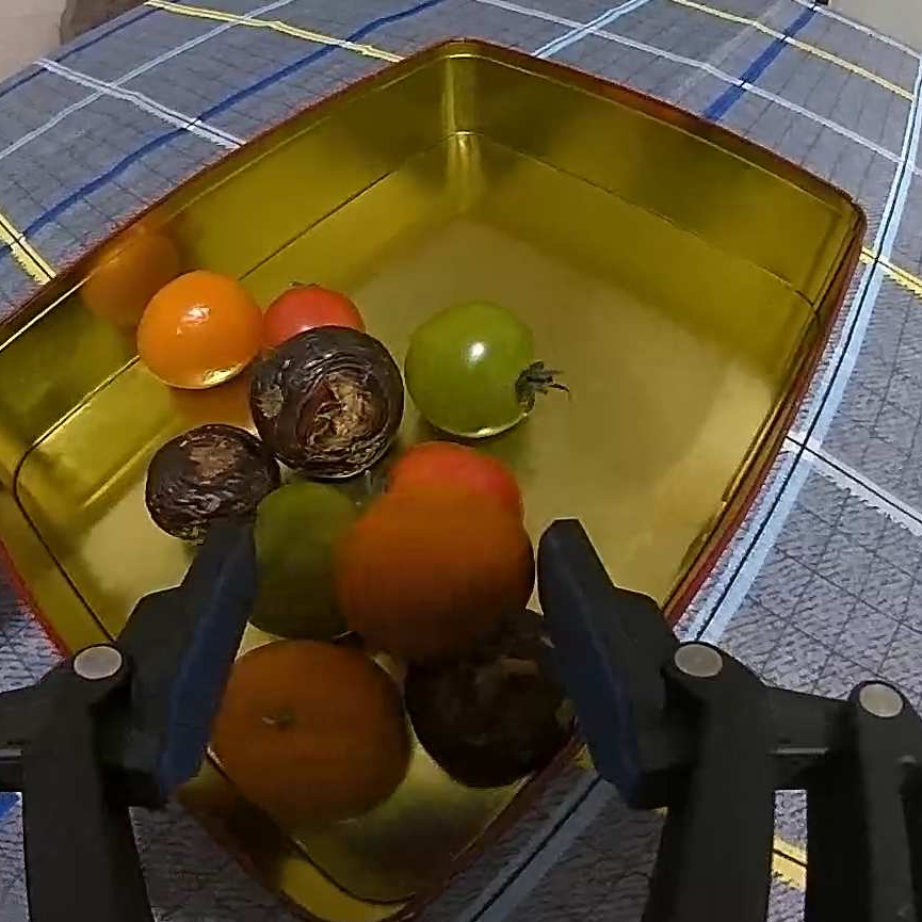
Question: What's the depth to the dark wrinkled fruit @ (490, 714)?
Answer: Roughly 0.112 m.

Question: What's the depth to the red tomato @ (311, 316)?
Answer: Roughly 0.181 m.

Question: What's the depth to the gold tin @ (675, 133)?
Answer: Roughly 0.203 m.

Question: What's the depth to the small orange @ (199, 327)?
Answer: Roughly 0.182 m.

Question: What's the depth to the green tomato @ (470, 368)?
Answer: Roughly 0.163 m.

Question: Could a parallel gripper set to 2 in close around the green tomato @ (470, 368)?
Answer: Yes.

